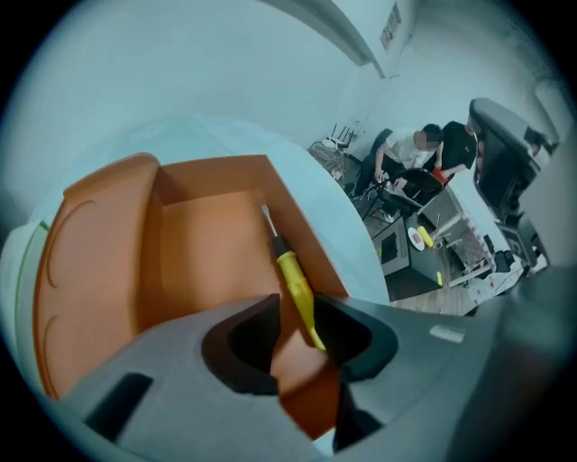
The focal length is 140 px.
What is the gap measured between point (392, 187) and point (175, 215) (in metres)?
1.518

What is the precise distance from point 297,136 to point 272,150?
3.749 feet

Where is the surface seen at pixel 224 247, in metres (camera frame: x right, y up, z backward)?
(-0.070, -0.019, -0.134)

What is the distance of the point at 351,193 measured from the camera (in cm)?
156.8

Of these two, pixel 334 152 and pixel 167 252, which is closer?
pixel 167 252

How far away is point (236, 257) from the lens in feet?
0.436

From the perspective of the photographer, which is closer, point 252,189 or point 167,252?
point 167,252

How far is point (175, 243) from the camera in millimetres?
119

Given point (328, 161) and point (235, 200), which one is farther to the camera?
point (328, 161)

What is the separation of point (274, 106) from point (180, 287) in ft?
3.694

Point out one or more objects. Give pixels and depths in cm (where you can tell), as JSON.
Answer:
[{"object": "orange box", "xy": [199, 254], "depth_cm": 12.3}, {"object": "screwdriver", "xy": [293, 282]}]

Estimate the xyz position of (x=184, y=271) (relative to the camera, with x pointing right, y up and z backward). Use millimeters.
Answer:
(-104, -40, -110)

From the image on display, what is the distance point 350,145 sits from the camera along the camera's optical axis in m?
2.045

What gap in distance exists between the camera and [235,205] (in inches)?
6.45

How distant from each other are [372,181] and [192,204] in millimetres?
1551

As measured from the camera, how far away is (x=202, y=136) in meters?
0.269

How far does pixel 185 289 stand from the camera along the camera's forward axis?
0.335 feet

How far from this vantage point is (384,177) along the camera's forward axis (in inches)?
47.96
